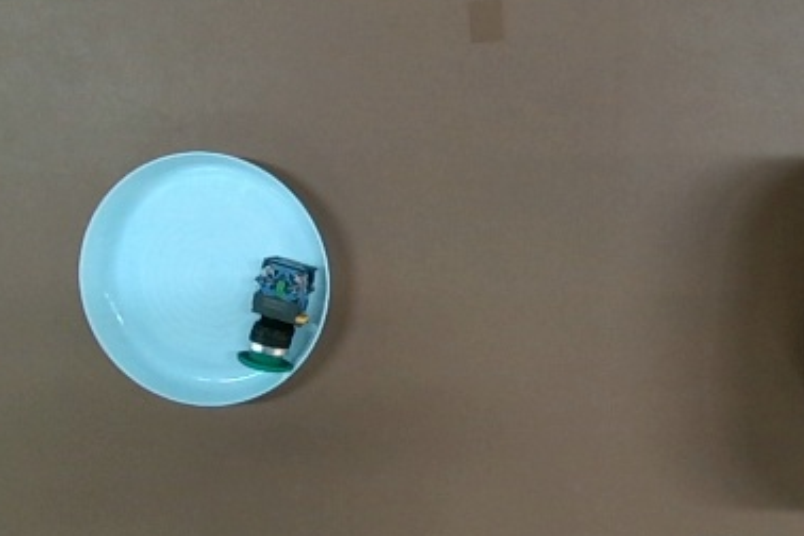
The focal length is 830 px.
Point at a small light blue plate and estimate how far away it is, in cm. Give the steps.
Pixel: (181, 239)
Opposite edges: (204, 154), (204, 405)
Apparent size = 405 - 154 = 251 px
Actual size ≈ 18.3 cm
Depth = focal length * actual size / apparent size = 830 * 18.3 / 251 = 60.5 cm
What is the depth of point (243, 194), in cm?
59.7
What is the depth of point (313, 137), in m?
0.594
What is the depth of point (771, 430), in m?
0.598
